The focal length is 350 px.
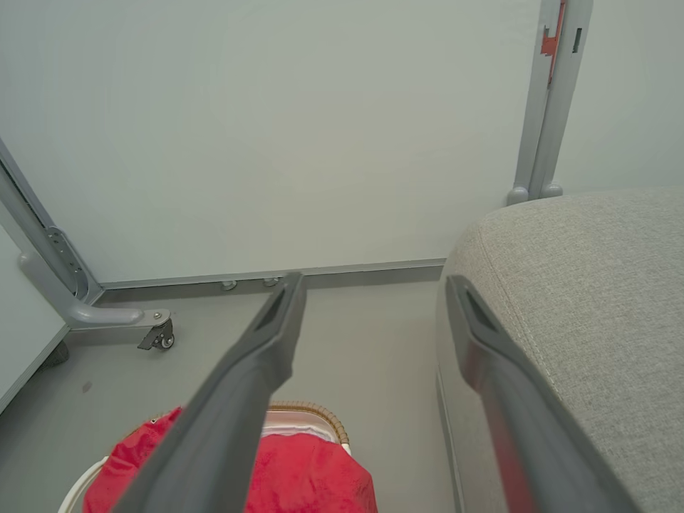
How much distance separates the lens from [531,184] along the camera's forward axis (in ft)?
2.150

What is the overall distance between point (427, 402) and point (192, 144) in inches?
24.33

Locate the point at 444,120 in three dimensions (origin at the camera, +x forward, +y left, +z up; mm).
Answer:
(602, -181, 238)

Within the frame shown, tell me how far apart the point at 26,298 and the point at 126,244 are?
199 mm

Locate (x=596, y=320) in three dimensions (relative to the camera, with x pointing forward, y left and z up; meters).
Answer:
(0.244, -0.186, -0.048)

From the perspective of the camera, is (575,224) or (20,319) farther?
(20,319)

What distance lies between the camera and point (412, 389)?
0.600m

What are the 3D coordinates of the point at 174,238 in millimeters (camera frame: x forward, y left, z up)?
(772, 360, 39)

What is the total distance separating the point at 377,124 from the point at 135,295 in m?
0.750

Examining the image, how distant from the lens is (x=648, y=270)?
26.2 cm

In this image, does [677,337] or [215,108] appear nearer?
[677,337]

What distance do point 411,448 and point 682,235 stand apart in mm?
435

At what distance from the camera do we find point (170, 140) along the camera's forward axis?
2.128 feet

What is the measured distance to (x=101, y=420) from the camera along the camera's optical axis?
643 mm

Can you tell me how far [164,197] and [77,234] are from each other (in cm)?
23.6

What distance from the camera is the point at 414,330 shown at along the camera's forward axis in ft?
2.315

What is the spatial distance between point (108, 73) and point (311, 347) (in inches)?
23.64

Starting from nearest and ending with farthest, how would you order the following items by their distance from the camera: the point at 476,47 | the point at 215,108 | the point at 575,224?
the point at 575,224, the point at 476,47, the point at 215,108

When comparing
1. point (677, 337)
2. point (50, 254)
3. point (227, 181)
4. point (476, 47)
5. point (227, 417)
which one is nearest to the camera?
point (227, 417)

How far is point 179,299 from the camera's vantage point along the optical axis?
2.940ft

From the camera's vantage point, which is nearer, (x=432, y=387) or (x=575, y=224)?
(x=575, y=224)

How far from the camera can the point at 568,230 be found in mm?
330

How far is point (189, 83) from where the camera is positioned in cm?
59.0
